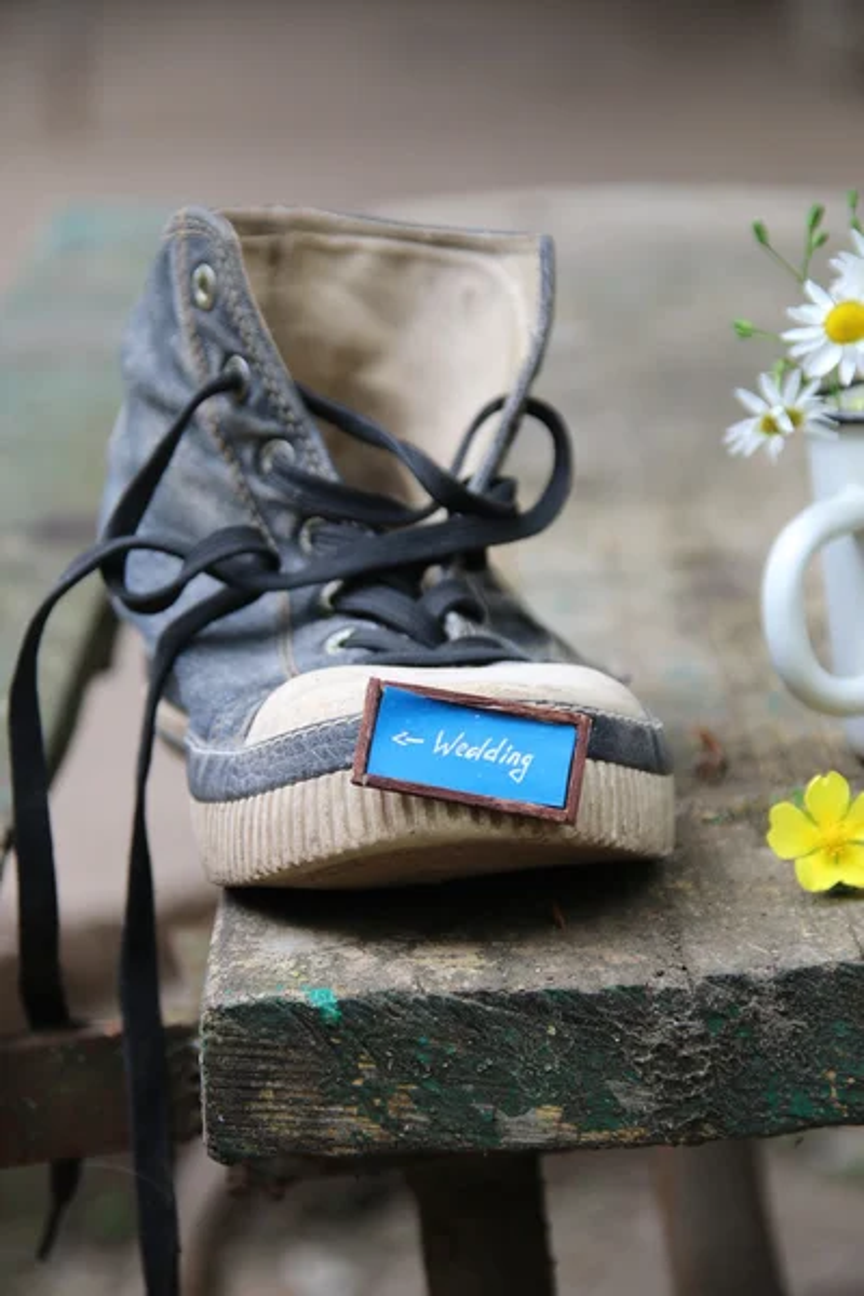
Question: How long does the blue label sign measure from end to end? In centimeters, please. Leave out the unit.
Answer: 4.0

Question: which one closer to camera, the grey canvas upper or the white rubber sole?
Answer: white rubber sole

